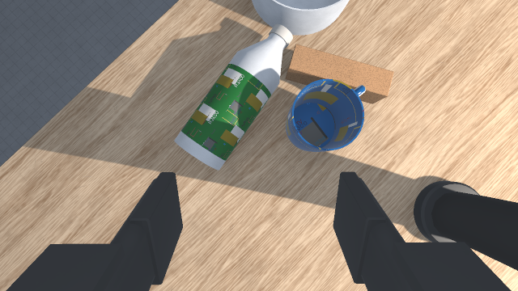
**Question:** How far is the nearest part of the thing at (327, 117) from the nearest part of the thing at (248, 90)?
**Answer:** 31 mm

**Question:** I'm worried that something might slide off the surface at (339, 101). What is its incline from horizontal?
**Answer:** 89°

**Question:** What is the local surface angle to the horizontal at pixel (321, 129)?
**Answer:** 0°

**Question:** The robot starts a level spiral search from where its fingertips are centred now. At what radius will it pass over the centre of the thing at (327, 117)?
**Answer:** 100 mm

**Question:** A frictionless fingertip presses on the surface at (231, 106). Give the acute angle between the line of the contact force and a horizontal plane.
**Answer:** 78°

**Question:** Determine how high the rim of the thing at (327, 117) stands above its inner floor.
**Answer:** 94 mm

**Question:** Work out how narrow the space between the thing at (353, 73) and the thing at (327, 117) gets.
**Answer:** 4 mm

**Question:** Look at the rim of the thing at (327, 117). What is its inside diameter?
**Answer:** 73 mm

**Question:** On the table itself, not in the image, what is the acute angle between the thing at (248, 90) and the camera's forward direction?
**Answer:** 32°

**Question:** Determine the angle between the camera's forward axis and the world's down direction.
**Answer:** 4°

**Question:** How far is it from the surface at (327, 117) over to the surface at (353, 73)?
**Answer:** 69 mm

